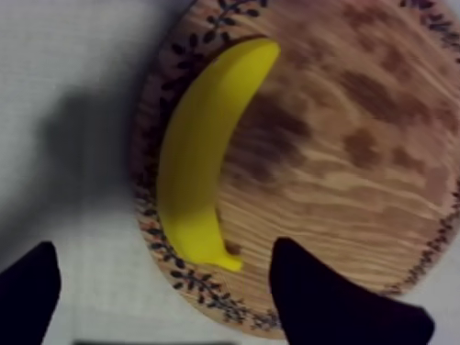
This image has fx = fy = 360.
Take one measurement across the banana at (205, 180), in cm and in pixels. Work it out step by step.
Physical size: about 12.4 cm
Opposite edges: (191, 262), (229, 48)
Size in pixels = sqrt((229 - 191)^2 + (262 - 48)^2) = 217 px
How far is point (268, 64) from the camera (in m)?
0.181
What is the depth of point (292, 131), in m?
0.221
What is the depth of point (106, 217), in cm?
23.1
